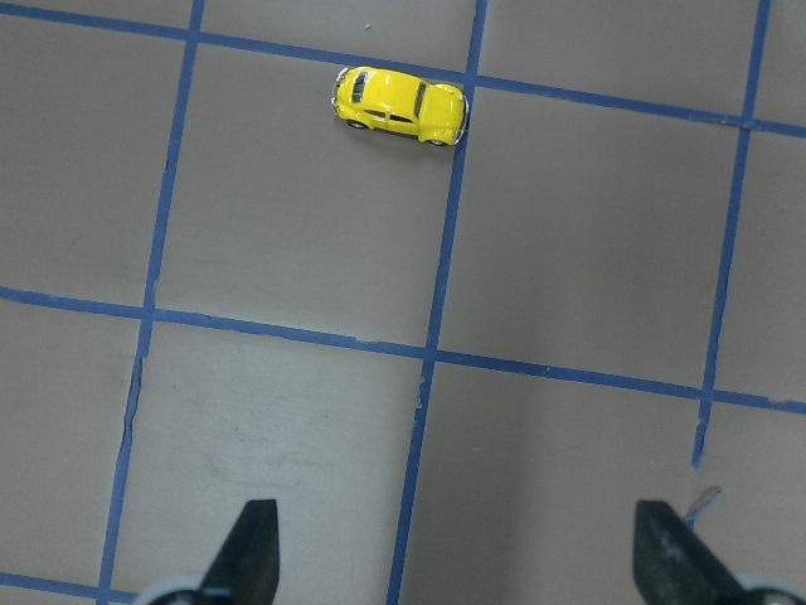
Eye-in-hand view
**Question:** What depth would a depth sensor at the camera report for the car (centimetres)?
**Answer:** 46.2

**Question:** What lateral offset do the fingertips have to make up to be aligned with the car (centimetres)? Count right as positive.
**Answer:** -3.9

